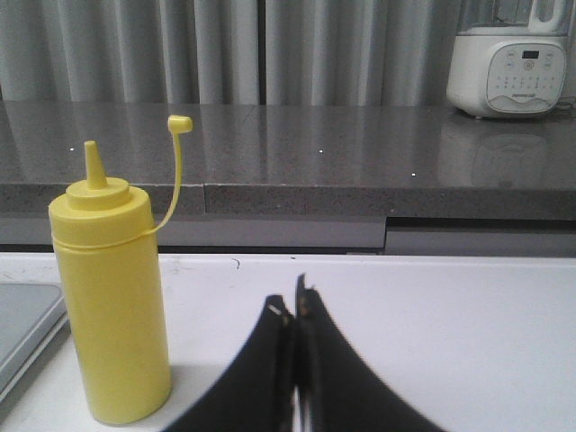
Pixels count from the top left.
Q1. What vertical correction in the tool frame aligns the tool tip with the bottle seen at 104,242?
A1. Down by 45mm

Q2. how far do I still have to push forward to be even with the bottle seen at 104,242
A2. 147mm

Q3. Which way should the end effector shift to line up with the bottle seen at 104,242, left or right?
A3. Left

